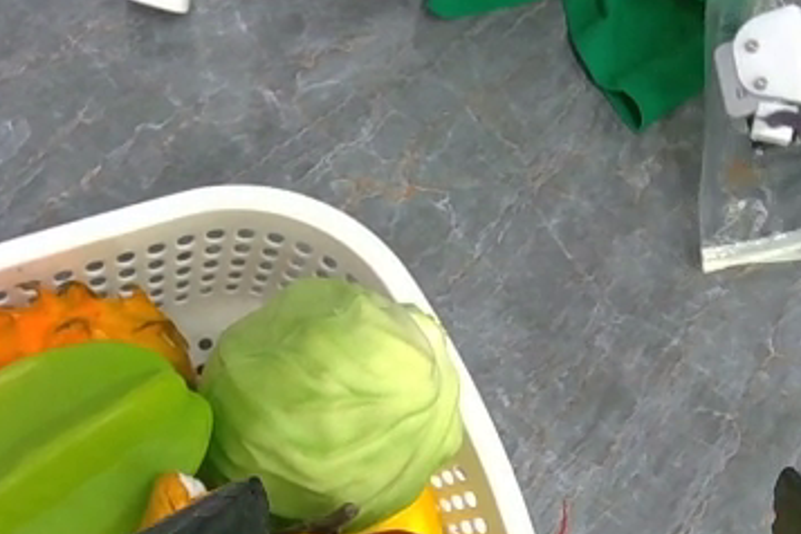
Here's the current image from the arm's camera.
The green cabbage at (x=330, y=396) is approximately 84 mm in width.
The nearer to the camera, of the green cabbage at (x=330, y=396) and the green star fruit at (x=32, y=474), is the green star fruit.
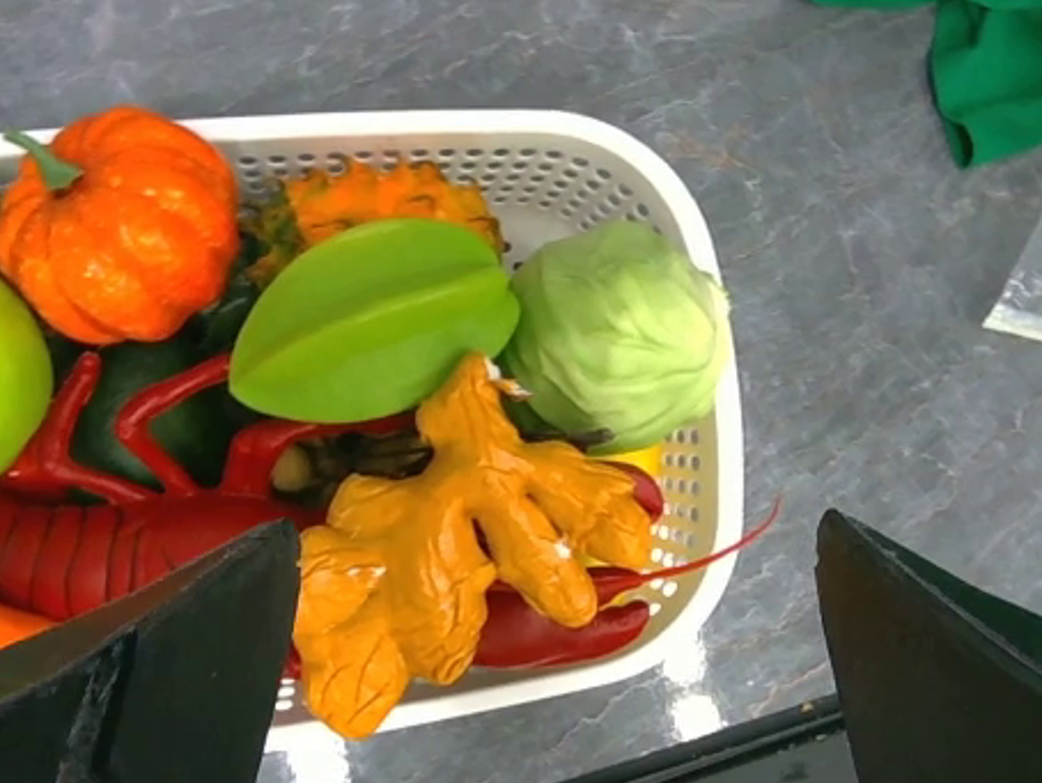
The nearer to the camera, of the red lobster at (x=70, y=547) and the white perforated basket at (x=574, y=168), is the red lobster.
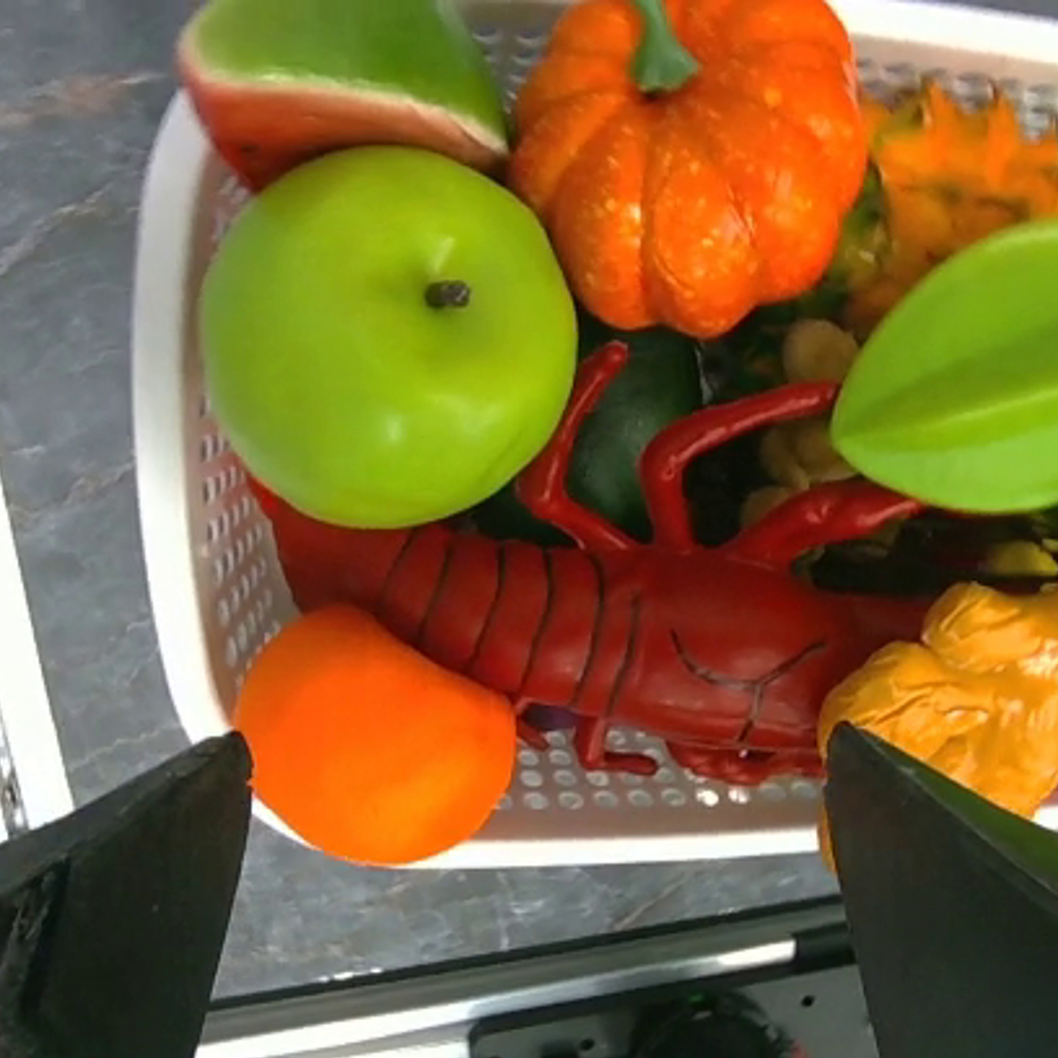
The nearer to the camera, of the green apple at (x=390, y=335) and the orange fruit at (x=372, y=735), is the green apple.
